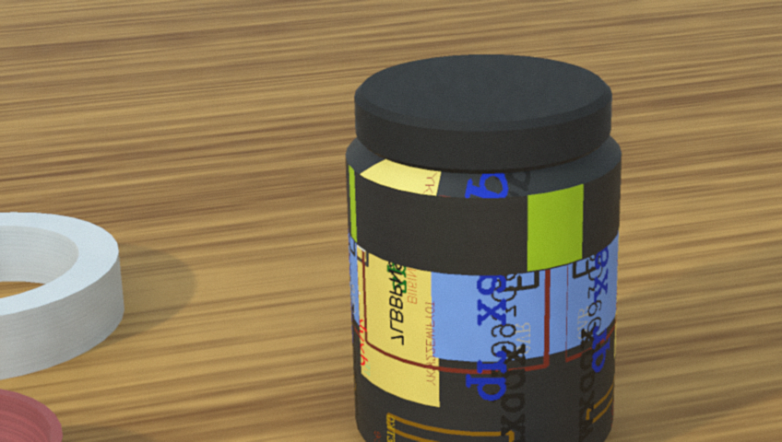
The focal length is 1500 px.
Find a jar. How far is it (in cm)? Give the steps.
Location: (483, 251)
Edges: (349, 248), (618, 248)
Size in pixels = 618 - 349 = 269 px
Real size: about 7.9 cm
Distance from the camera = focal length * real size / size in pixels = 1500 * 7.9 / 269 = 44.1 cm
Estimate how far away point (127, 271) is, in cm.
61.0
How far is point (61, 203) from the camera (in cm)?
68.6
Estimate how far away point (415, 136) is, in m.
0.41
